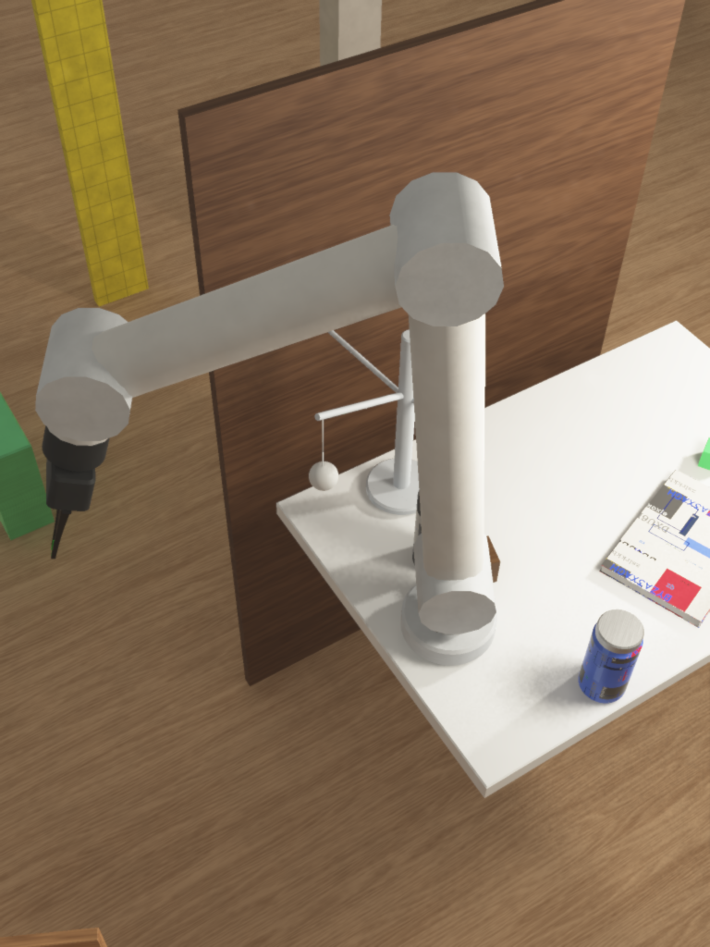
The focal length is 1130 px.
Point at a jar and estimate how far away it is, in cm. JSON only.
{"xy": [611, 656], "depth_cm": 138.5}
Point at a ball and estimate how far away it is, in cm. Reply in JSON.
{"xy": [324, 475], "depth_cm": 150.1}
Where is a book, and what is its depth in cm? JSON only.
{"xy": [669, 550], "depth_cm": 161.6}
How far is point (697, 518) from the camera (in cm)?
165.6
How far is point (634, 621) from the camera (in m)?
1.40
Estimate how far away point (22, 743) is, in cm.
225.8
